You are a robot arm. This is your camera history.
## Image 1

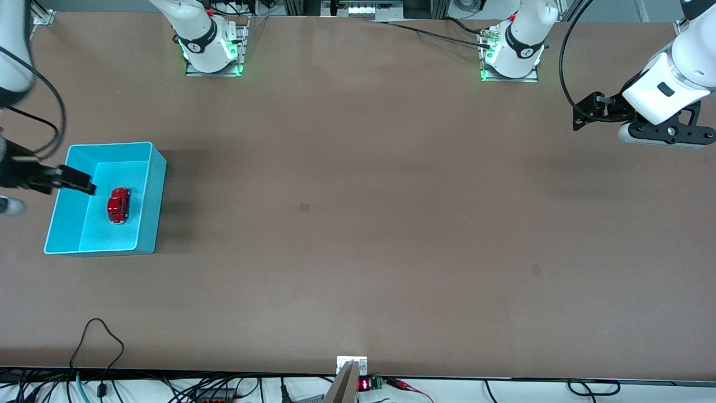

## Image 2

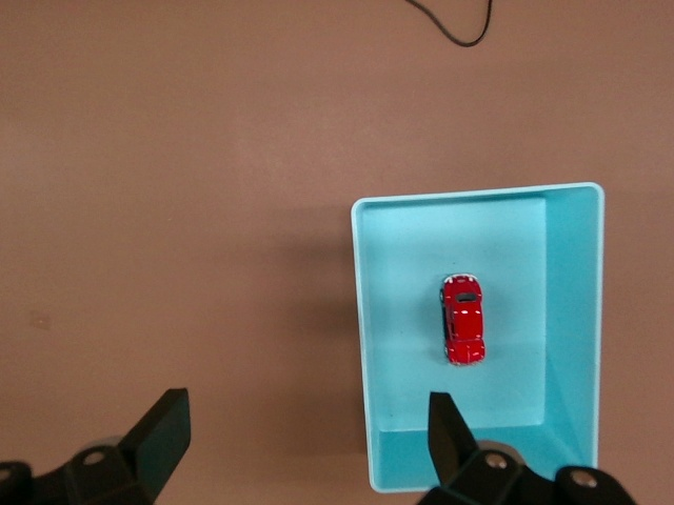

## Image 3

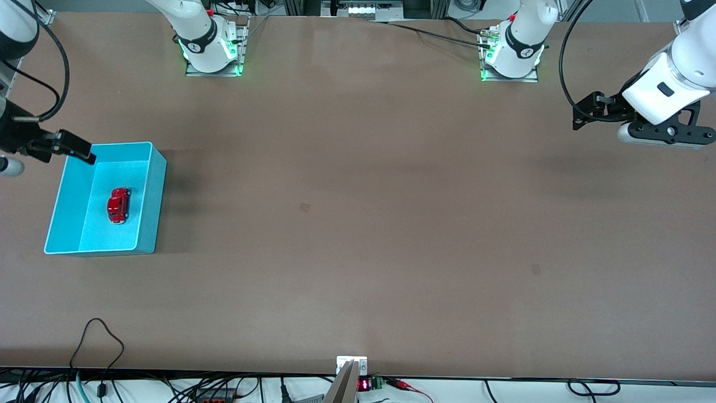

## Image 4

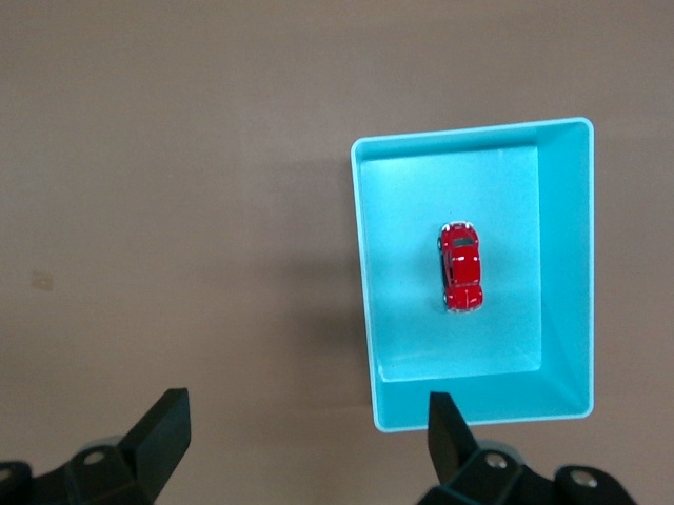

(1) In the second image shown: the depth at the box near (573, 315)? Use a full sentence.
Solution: The z-distance from the camera to the box near (573, 315) is 44.0 cm.
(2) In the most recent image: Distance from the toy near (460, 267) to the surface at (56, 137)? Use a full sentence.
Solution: distance from the surface at (56, 137) to the toy near (460, 267) is roughly 52.9 cm
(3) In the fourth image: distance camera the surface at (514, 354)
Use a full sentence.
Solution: The surface at (514, 354) lies at roughly 53.4 cm from the camera.
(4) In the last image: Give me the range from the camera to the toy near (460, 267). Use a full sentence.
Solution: The toy near (460, 267) sits 48.3 cm from the camera.
